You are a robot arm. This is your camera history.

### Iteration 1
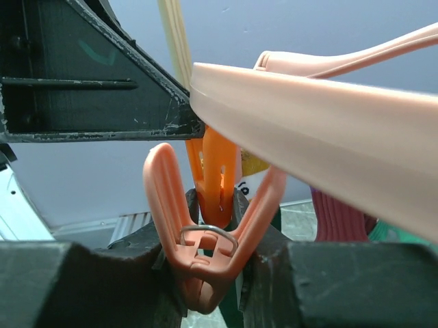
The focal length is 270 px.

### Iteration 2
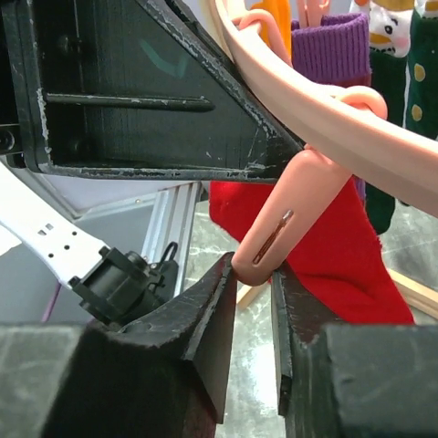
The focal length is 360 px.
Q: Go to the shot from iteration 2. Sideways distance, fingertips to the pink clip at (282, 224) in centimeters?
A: right by 1.0 cm
